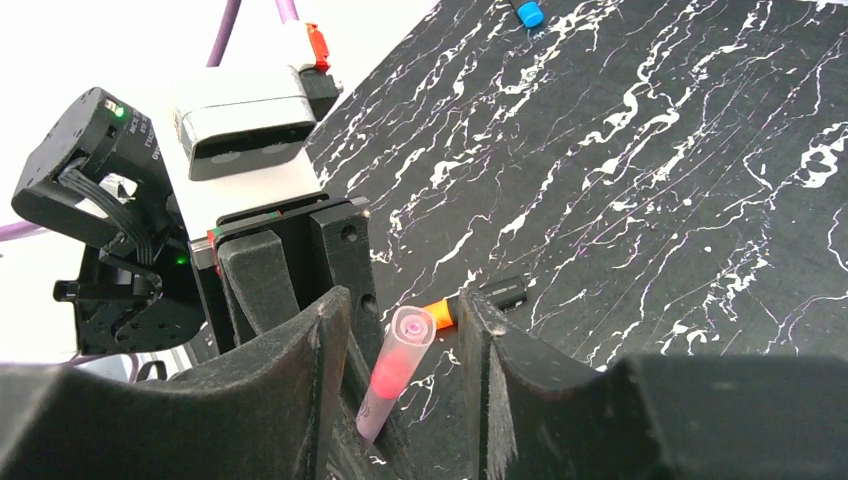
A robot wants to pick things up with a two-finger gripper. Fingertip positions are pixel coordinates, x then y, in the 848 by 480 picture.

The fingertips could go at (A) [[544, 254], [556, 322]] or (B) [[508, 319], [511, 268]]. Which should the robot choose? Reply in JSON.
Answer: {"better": "B", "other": "misses"}

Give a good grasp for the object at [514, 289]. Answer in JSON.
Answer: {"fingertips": [[503, 271], [509, 317]]}

